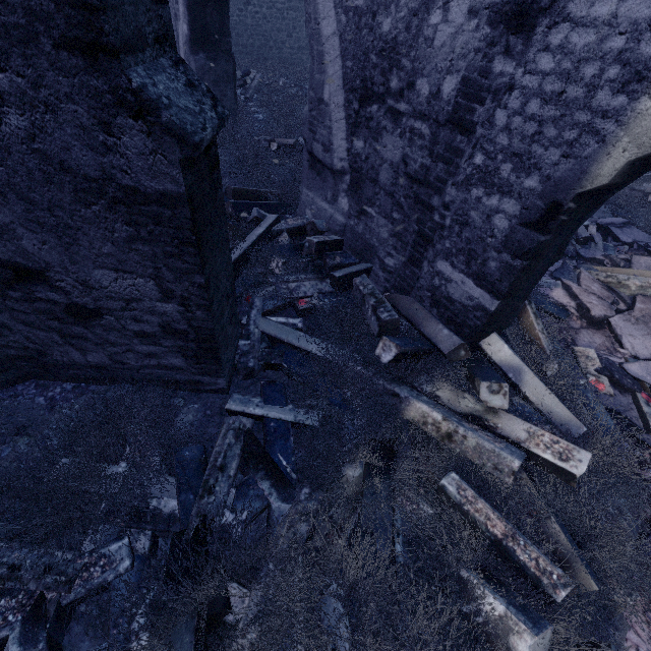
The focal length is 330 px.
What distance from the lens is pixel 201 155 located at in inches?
72.1

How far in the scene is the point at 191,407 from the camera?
9.46 feet

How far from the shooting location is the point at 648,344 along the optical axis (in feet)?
13.7

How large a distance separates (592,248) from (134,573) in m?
7.87

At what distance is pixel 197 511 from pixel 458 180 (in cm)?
323

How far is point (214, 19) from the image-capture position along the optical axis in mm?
6367

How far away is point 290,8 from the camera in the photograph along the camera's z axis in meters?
13.2

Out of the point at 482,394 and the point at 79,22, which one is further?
the point at 482,394

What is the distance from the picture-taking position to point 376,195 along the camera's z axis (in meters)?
3.69

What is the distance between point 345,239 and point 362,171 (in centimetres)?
89

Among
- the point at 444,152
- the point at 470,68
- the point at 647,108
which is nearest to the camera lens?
the point at 647,108

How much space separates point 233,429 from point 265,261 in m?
2.35

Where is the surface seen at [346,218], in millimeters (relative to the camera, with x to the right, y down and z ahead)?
(272, -1401, 4250)

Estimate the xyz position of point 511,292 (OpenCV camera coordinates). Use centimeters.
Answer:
(161, -29, 282)

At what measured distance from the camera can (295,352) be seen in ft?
11.0

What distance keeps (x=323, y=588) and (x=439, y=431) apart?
1.35 metres

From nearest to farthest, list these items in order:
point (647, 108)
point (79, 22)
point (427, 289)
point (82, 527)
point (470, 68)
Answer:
point (79, 22) < point (647, 108) < point (82, 527) < point (470, 68) < point (427, 289)

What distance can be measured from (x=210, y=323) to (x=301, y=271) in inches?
81.7

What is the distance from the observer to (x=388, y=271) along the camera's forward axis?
3.87 m

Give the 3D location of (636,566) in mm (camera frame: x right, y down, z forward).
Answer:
(2157, 1670, 2260)

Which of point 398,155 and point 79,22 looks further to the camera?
point 398,155

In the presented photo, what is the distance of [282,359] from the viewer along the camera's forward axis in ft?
10.0

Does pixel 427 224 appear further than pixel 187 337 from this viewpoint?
Yes
